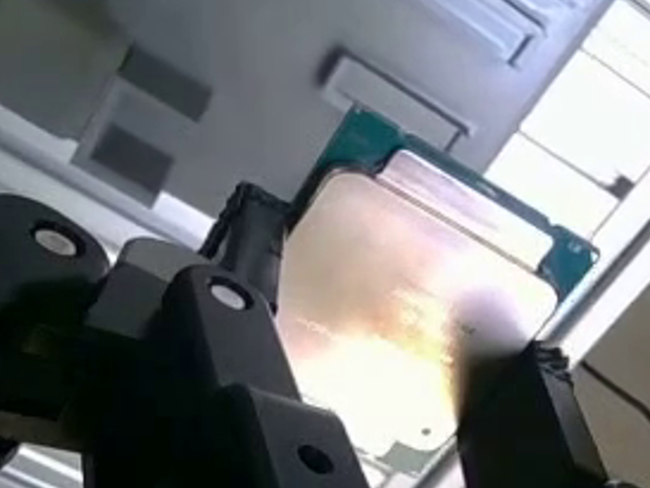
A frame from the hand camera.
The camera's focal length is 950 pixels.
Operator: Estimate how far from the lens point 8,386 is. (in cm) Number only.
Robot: 9.9
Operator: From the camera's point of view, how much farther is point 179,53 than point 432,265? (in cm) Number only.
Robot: 22.2
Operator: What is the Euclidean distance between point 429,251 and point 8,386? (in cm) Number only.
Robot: 6.4
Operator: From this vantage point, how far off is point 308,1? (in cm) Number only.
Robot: 35.2
